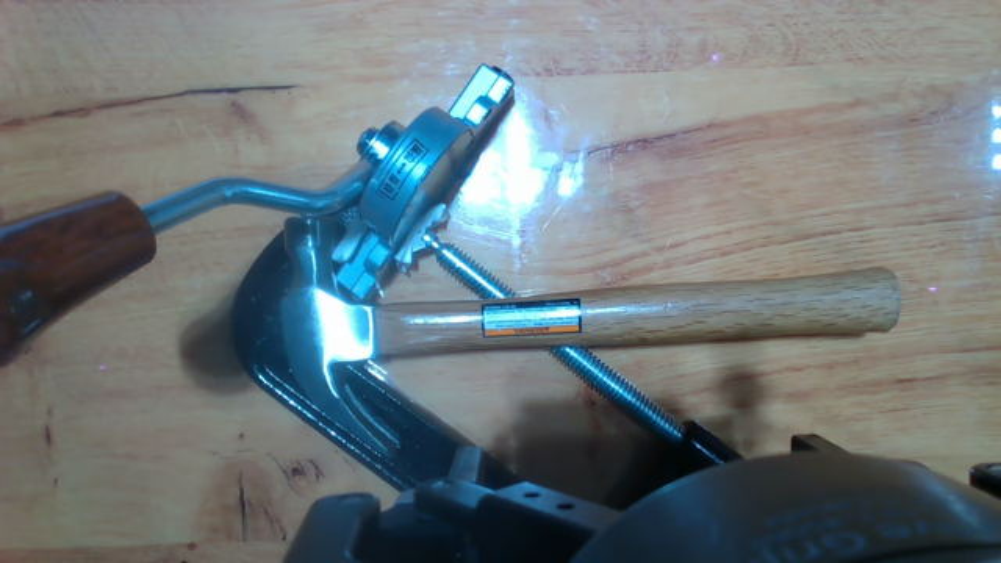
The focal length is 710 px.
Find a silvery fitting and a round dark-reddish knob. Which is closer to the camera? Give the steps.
Silvery fitting: pixel (404, 172), depth: about 33.3 cm
Round dark-reddish knob: pixel (64, 257), depth: about 22.3 cm
Comparison: 22.3 < 33.3
Closer to the camera: round dark-reddish knob
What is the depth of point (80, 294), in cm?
22.9
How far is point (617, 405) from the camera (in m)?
0.414
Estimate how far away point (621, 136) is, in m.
0.422
